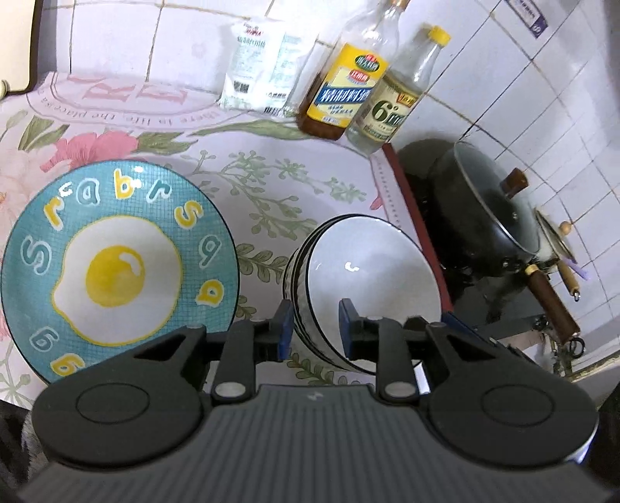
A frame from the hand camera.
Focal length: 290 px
Input: Estimate the distance between the camera and the white packet located at <259, 69>.
A: 0.343 m B: 0.233 m
Output: A
Input: Estimate the distance between the camera and point <266, 13>.
A: 0.218 m B: 0.305 m
Output: B
Input: Estimate the distance between the camera and the black lidded pot located at <489, 209>.
A: 0.790 m B: 0.365 m
Output: B
Input: Estimate the distance between the camera and point <464, 161>.
A: 0.884 m B: 0.419 m C: 1.866 m D: 0.198 m
Output: B
Input: Estimate the distance between the camera and point <255, 106>.
A: 0.384 m B: 0.588 m
Output: A
Input: Estimate the distance between the camera and point <439, 369>.
A: 0.071 m B: 0.141 m
Output: A
Input: depth from camera for point <87, 267>
A: 0.044 m B: 0.361 m C: 0.179 m D: 0.089 m
Output: C
Input: Point <471, 161> — depth?
A: 0.938 m B: 0.200 m C: 0.092 m D: 0.433 m
Output: D
